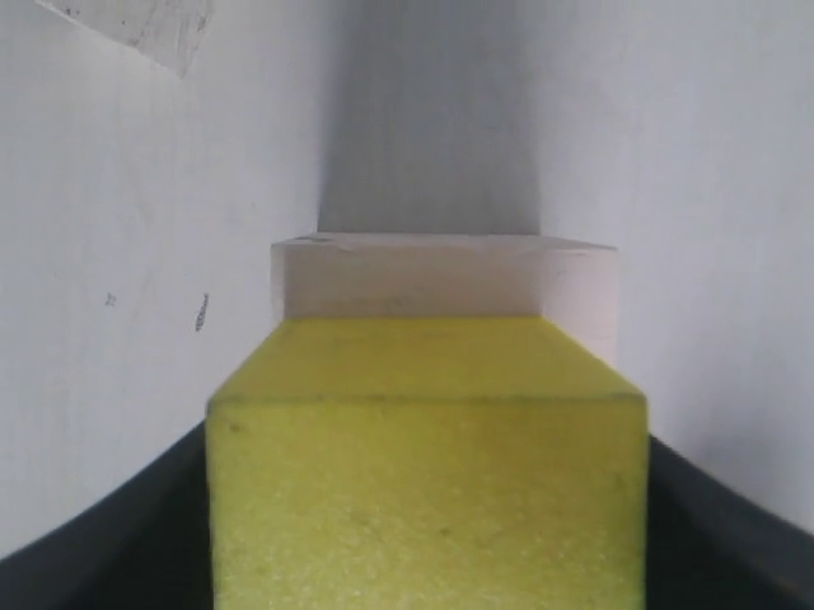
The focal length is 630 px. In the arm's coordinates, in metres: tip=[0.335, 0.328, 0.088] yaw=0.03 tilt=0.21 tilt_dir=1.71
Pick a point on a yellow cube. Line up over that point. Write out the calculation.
Yellow cube: pixel (405, 463)
Going straight down, the gripper lands at: (413, 456)
Offset right in the picture ~ -0.002 m
Offset up in the picture ~ 0.014 m
Picture right, in the arm's axes = (cos(yaw), sin(yaw)) = (cos(0.03), sin(0.03)) = (1.000, 0.030)
Picture up, in the arm's axes = (-sin(yaw), cos(yaw)) = (-0.030, 1.000)
Move = offset right * picture right + offset up * picture up = -0.002 * (1.000, 0.030) + 0.014 * (-0.030, 1.000) = (-0.002, 0.014) m
Target = tip + move = (0.335, 0.328) + (-0.002, 0.014) = (0.333, 0.342) m
Length of the move = sqrt((-0.002)**2 + 0.014**2) = 0.014 m
Already lined up (within 0.02 m)? 0.014 < 0.02, so yes
